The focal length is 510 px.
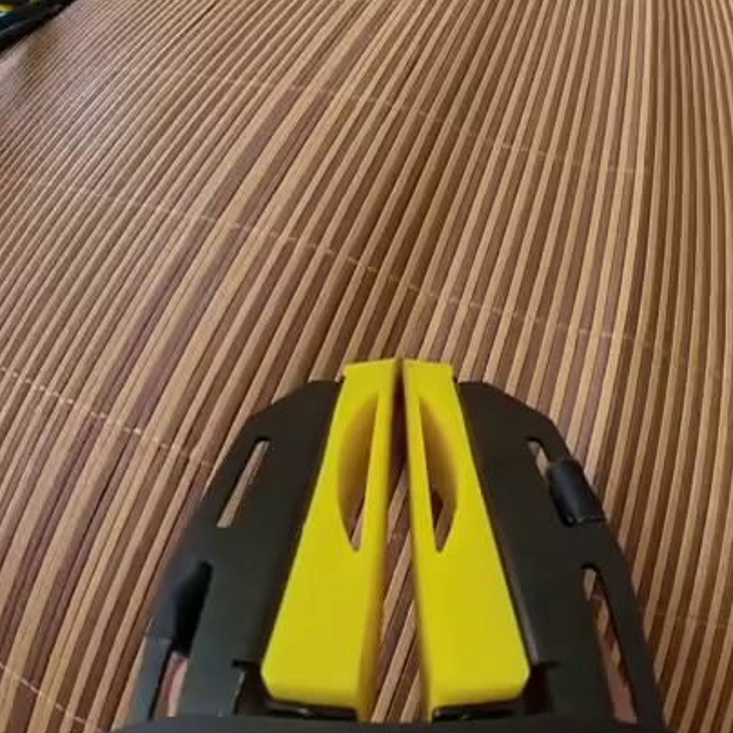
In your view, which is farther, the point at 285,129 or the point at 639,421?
the point at 285,129

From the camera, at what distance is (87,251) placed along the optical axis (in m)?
0.21

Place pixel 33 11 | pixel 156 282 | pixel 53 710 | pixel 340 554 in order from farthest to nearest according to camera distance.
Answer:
pixel 33 11
pixel 156 282
pixel 53 710
pixel 340 554

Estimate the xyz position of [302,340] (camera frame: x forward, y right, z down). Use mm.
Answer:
(177, -22, -9)

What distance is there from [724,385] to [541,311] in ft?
0.24

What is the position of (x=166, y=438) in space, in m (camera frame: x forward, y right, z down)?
(0.167, -0.069, 0.024)

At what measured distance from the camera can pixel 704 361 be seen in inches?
6.25

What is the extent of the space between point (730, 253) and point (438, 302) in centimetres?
12.9

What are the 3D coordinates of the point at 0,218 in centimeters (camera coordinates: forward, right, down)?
(22.4, -19.2, -7.8)

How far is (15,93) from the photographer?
0.898ft

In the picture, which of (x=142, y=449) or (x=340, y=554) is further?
(x=142, y=449)

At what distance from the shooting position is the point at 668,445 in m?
0.15

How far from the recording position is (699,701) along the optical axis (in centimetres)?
11.3

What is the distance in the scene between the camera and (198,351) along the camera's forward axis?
0.587ft

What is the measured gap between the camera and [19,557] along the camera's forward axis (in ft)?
0.51

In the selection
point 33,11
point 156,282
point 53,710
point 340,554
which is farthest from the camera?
point 33,11

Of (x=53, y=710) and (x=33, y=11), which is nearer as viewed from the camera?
(x=53, y=710)

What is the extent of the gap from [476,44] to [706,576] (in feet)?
0.88

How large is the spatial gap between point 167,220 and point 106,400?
0.270 feet

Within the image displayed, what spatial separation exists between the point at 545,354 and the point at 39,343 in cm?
19.9

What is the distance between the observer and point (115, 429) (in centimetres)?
17.1

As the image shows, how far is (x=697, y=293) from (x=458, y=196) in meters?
0.10

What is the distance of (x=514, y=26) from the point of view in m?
0.26
